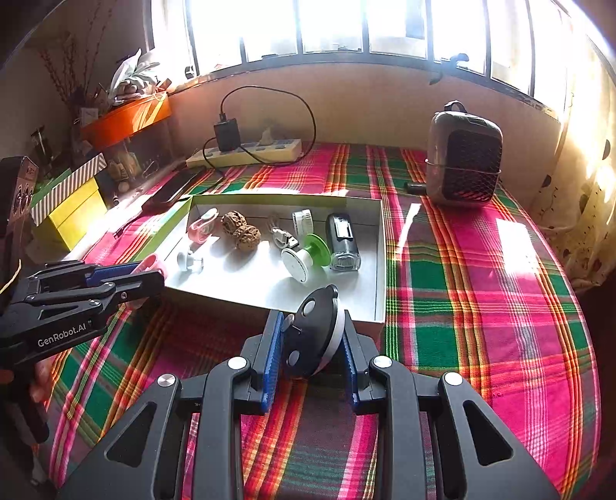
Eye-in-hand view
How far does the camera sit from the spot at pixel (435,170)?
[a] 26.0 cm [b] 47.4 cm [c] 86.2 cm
[a]
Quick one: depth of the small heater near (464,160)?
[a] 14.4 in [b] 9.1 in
[b]
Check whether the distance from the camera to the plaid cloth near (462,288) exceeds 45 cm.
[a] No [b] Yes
[a]
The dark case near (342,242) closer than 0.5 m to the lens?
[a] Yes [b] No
[a]
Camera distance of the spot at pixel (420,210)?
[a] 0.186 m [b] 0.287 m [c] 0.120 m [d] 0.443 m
[b]
